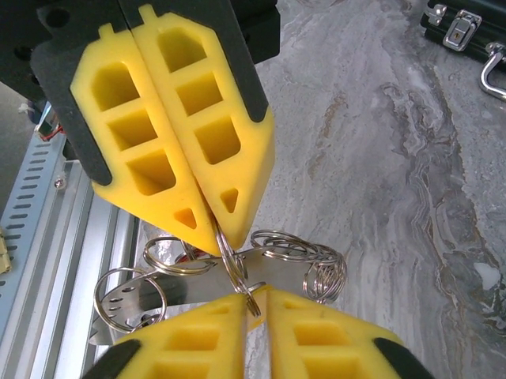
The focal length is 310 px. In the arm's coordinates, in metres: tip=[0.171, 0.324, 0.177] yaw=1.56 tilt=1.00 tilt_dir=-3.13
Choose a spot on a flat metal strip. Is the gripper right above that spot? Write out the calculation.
Flat metal strip: pixel (190, 289)
Spot straight below the gripper: (264, 350)
Error right in the picture ≈ -0.029 m
Error up in the picture ≈ 0.015 m
Picture right, in the arm's axes = (cos(yaw), sin(yaw)) = (cos(1.56), sin(1.56)) = (0.011, 1.000)
Picture up, in the arm's axes = (-sin(yaw), cos(yaw)) = (-1.000, 0.011)
Move = error right × picture right + error up × picture up = -0.029 × (0.011, 1.000) + 0.015 × (-1.000, 0.011) = (-0.015, -0.029) m
Goal = tip + move = (0.171, 0.324) + (-0.015, -0.029) = (0.156, 0.295) m
Length of the move = √((-0.015)² + (-0.029)²) = 0.033 m
Lined up (within 0.02 m)? 0.033 ≥ 0.02, so no
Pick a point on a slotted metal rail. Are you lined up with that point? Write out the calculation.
Slotted metal rail: pixel (47, 230)
Spot straight below the gripper: (264, 350)
Error right in the picture ≈ -0.203 m
Error up in the picture ≈ 0.105 m
Picture right, in the arm's axes = (cos(yaw), sin(yaw)) = (cos(1.56), sin(1.56)) = (0.011, 1.000)
Picture up, in the arm's axes = (-sin(yaw), cos(yaw)) = (-1.000, 0.011)
Move = error right × picture right + error up × picture up = -0.203 × (0.011, 1.000) + 0.105 × (-1.000, 0.011) = (-0.107, -0.202) m
Goal = tip + move = (0.171, 0.324) + (-0.107, -0.202) = (0.064, 0.122) m
Length of the move = √((-0.107)² + (-0.202)²) = 0.229 m
Lined up (within 0.02 m)? 0.229 ≥ 0.02, so no
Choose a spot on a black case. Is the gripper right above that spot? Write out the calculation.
Black case: pixel (466, 16)
Spot straight below the gripper: (264, 350)
Error right in the picture ≈ 0.232 m
Error up in the picture ≈ 0.318 m
Picture right, in the arm's axes = (cos(yaw), sin(yaw)) = (cos(1.56), sin(1.56)) = (0.011, 1.000)
Picture up, in the arm's axes = (-sin(yaw), cos(yaw)) = (-1.000, 0.011)
Move = error right × picture right + error up × picture up = 0.232 × (0.011, 1.000) + 0.318 × (-1.000, 0.011) = (-0.315, 0.235) m
Goal = tip + move = (0.171, 0.324) + (-0.315, 0.235) = (-0.144, 0.559) m
Length of the move = √((-0.315)² + 0.235²) = 0.393 m
Lined up (within 0.02 m)? 0.393 ≥ 0.02, so no
